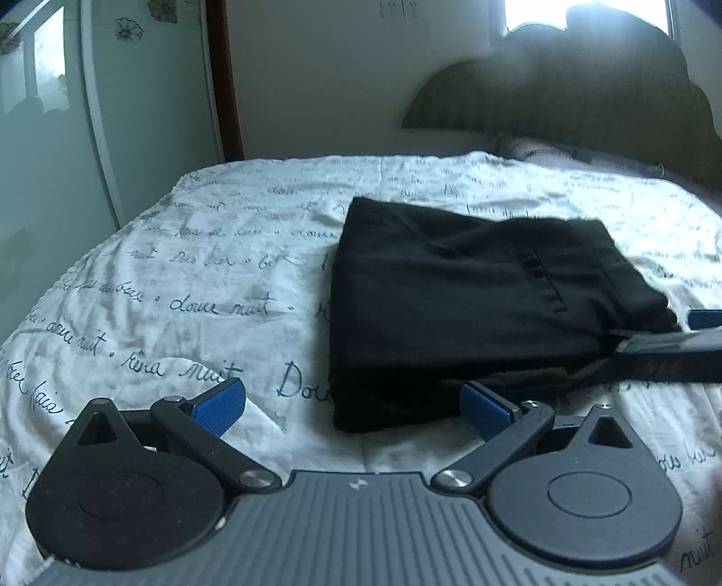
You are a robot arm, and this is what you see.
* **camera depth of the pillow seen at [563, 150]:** 98.1 cm.
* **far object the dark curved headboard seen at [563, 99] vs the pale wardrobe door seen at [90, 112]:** The dark curved headboard.
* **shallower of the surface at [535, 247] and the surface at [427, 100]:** The surface at [535, 247].
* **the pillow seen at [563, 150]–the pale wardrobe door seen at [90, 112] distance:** 159.8 cm.
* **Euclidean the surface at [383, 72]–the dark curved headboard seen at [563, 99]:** 79.6 cm.
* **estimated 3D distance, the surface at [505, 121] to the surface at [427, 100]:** 34.5 cm.
